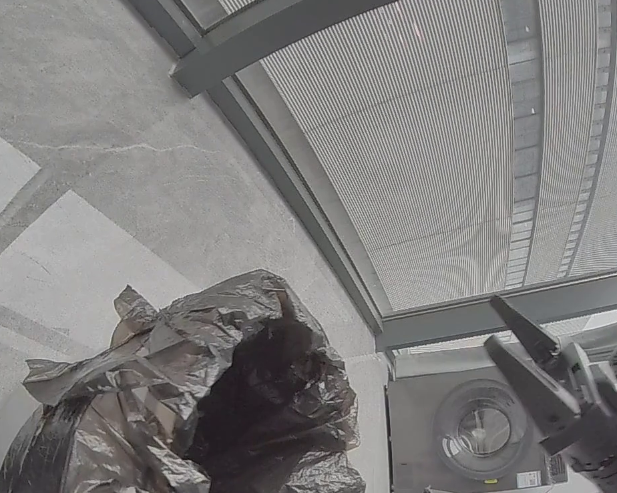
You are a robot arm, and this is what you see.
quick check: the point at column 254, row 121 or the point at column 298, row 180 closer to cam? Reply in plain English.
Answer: Pretty sure it's the point at column 254, row 121.
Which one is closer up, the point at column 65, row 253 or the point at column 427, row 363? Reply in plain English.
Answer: The point at column 65, row 253 is nearer.
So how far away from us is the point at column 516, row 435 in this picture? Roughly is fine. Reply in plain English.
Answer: That's 1215 mm.
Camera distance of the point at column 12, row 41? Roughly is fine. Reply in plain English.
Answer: Around 288 mm.
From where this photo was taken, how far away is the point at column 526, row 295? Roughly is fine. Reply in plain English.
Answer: Roughly 1408 mm.
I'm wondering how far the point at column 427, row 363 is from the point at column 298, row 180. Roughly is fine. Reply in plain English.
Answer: Roughly 1236 mm in a straight line.
